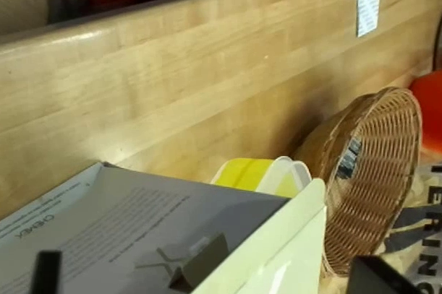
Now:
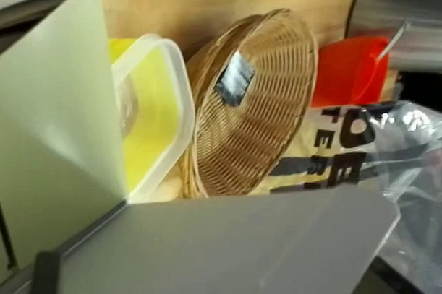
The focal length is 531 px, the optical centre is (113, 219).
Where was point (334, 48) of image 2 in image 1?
[426, 81]
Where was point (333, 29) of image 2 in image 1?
[421, 61]
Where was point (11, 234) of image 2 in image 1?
out of view
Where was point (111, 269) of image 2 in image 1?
out of view
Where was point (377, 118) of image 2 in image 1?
out of view
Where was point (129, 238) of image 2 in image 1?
out of view
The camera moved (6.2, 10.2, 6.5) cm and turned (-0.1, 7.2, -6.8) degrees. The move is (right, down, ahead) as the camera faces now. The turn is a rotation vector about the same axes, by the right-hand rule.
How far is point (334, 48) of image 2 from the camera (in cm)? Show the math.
Match in image 1: (426, 81)
Lens distortion: small
With the camera's turn undone = (426, 81) rotated by (0.1, -7.2, 6.8) degrees = (355, 121)
Disparity in y = 121 - 48 = 73 px
Pixels from centre = 121 - 219 = -98 px
Depth = (focal length · move down - pixels from centre · move ahead) / disparity = (531 · 10.2 - (-98) · 6.5) / 73 = (5416.2 - (-637)) / 73 = 6053.2 / 73 = 82.9 cm
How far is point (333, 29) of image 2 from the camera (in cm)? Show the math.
Match in image 1: (421, 61)
Lens distortion: small
With the camera's turn undone = (421, 61) rotated by (0.1, -7.2, 6.8) degrees = (353, 101)
Disparity in y = 101 - 29 = 72 px
Pixels from centre = 101 - 219 = -118 px
Depth = (focal length · move down - pixels from centre · move ahead) / disparity = (531 · 10.2 - (-118) · 6.5) / 72 = (5416.2 - (-767)) / 72 = 6183.2 / 72 = 85.9 cm
